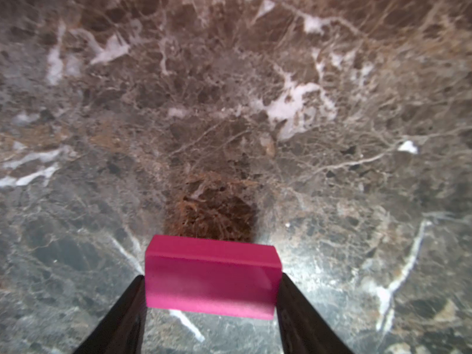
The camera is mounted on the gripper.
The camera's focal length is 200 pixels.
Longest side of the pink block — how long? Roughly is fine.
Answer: 6 cm
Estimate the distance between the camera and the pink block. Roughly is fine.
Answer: 9 cm
